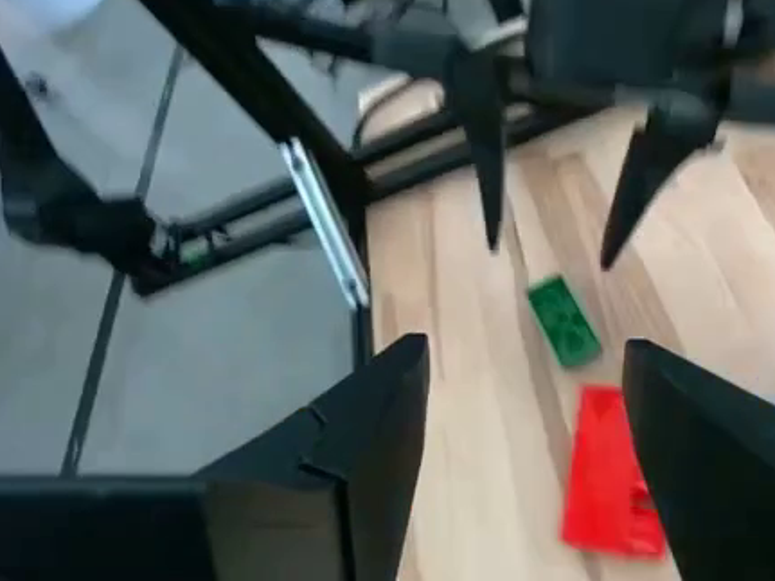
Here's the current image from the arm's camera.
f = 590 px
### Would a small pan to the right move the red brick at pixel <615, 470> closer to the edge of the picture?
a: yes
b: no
b

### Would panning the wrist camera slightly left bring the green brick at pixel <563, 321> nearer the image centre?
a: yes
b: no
b

